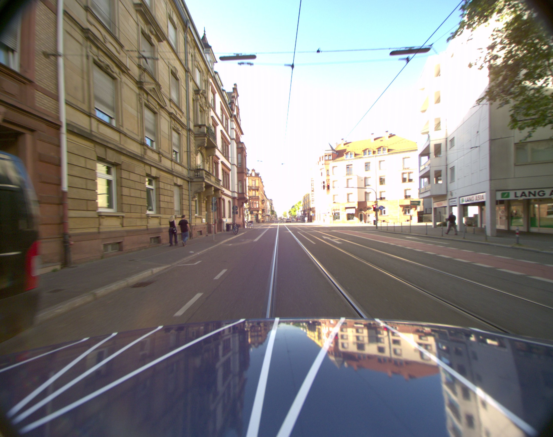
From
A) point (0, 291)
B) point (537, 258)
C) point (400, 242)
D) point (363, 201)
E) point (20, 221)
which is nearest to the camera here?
point (0, 291)

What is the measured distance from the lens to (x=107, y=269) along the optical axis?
21.3 feet

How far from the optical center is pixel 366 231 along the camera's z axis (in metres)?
22.0

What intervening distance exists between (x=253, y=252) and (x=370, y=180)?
43.8 metres

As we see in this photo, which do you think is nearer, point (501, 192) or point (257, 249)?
point (257, 249)

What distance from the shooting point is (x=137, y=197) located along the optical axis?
9501mm

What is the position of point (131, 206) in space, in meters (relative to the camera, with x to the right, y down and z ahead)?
(-6.84, -0.68, 9.08)

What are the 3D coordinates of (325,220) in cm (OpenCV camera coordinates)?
(1264, -17, 5072)

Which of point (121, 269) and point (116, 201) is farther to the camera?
point (116, 201)

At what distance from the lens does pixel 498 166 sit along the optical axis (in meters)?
13.2

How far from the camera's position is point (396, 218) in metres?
43.3

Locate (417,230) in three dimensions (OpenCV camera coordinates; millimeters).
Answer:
(14793, 1096, 20525)

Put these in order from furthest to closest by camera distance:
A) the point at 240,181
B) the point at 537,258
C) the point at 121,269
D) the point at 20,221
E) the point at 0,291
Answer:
the point at 240,181
the point at 537,258
the point at 121,269
the point at 20,221
the point at 0,291

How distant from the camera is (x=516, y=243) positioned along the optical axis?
9691 millimetres

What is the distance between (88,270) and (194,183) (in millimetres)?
9694

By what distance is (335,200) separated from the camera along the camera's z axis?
43904mm

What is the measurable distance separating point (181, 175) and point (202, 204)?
374cm

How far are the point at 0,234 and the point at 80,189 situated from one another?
6.30 metres

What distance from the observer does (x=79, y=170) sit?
6779 millimetres

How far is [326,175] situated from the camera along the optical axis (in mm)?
49021

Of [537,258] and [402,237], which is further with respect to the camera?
[402,237]

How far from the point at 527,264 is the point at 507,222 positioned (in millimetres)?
17122

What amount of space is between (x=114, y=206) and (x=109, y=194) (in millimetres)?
532
